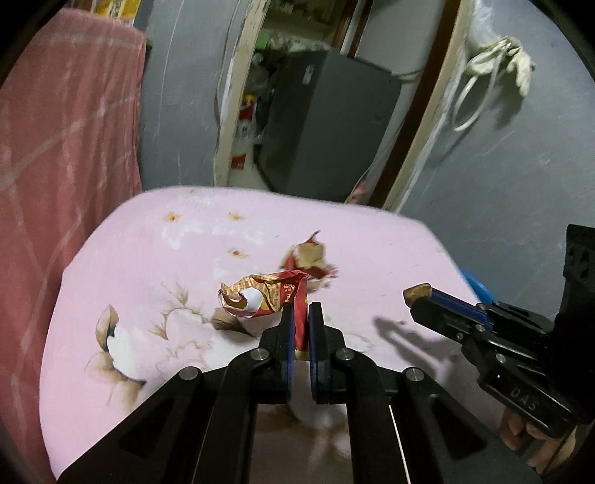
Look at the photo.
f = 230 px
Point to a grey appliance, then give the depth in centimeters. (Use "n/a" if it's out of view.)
column 327, row 123, 92 cm

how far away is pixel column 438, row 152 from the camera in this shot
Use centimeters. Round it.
Around 75 cm

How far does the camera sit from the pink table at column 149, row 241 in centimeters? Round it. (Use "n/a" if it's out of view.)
Around 17 cm

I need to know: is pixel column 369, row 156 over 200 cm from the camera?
No

